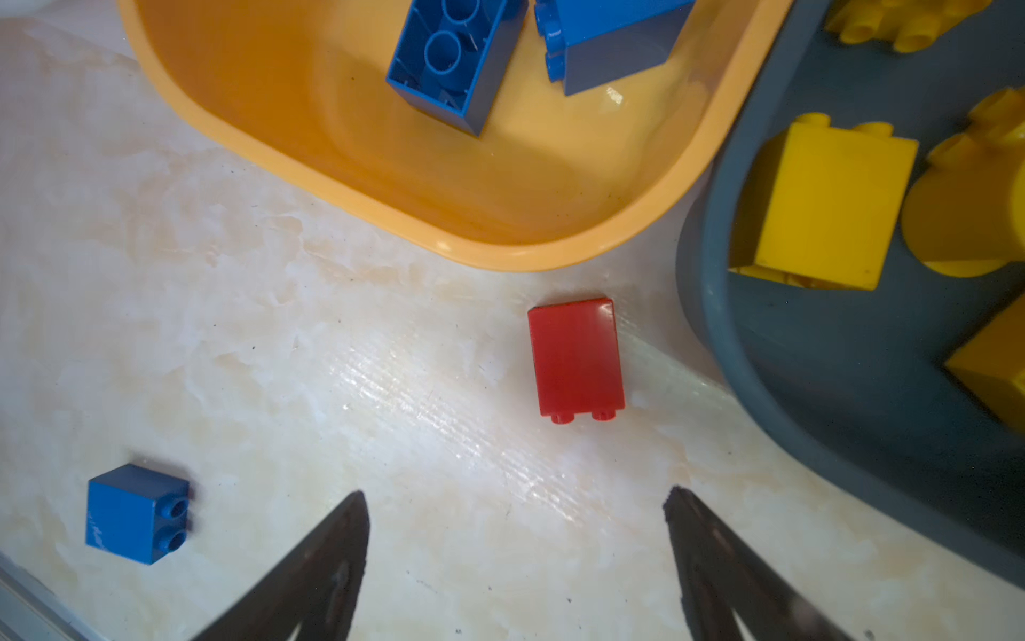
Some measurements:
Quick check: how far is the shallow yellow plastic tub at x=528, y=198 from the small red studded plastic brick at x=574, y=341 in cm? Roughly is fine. 6 centimeters
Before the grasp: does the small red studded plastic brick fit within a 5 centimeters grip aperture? Yep
